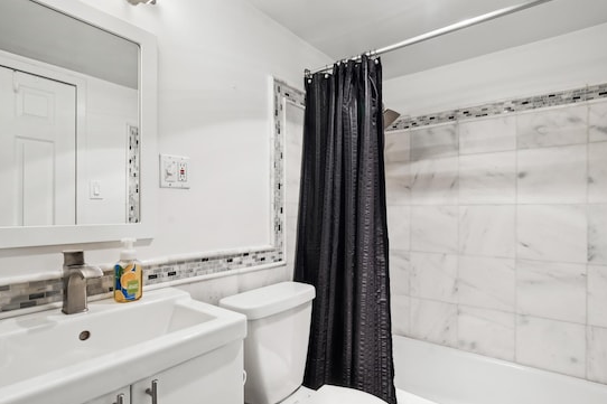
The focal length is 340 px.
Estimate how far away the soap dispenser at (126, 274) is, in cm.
108.0
